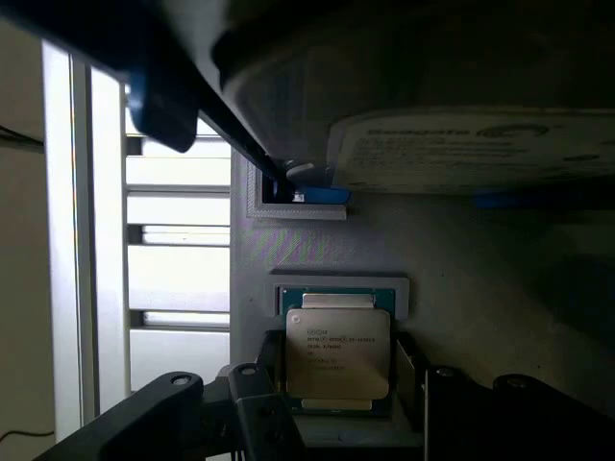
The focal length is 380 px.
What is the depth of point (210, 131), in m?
0.164
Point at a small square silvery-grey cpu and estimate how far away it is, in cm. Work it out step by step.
Location: (338, 348)
Edges: (337, 309), (337, 398)
Size in pixels = 398 − 309 = 89 px
Physical size ≈ 3.3 cm
Depth = focal length × physical size / size in pixels = 380 × 3.3 / 89 = 14.1 cm
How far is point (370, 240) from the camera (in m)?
0.158
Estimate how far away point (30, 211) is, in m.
0.990
